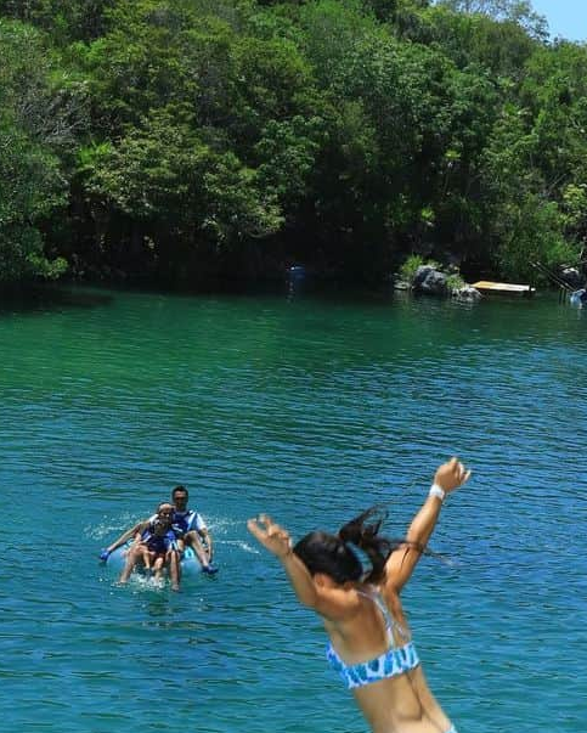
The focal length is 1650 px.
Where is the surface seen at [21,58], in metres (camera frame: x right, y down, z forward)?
(-9.69, -10.94, 59.32)

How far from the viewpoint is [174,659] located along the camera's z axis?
19.7 meters

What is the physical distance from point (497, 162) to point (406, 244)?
5.55 meters

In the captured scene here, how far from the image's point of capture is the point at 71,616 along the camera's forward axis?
2106 centimetres

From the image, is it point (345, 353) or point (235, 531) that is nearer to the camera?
point (235, 531)

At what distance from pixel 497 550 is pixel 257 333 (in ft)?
90.1

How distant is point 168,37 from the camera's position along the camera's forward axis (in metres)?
63.9

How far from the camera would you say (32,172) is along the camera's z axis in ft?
178

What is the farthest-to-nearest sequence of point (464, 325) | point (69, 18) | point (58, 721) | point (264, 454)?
point (69, 18)
point (464, 325)
point (264, 454)
point (58, 721)

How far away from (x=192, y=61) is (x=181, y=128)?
3875 millimetres

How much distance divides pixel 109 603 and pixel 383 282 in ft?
170

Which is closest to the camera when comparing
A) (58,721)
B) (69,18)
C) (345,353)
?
(58,721)

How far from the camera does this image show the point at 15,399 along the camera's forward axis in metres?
37.0

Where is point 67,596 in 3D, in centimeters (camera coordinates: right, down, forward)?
(-303, 308, 2199)

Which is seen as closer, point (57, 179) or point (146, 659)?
point (146, 659)

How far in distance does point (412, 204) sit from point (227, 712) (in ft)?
187

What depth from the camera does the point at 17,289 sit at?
5803 cm

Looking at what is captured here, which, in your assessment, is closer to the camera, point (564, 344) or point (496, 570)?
point (496, 570)

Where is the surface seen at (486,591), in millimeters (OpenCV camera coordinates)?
(2745, 3193, 23244)

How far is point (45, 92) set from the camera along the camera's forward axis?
59.5 meters

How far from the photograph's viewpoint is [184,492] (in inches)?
882

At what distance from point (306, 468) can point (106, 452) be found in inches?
153

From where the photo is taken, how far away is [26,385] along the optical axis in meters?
39.0
